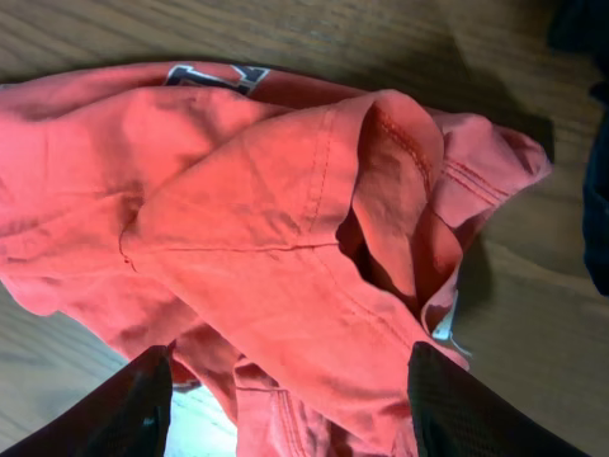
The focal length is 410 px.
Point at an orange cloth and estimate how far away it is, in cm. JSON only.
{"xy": [237, 220], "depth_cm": 19.5}
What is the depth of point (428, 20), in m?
0.207
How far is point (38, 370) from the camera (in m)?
0.315
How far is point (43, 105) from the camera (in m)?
0.243
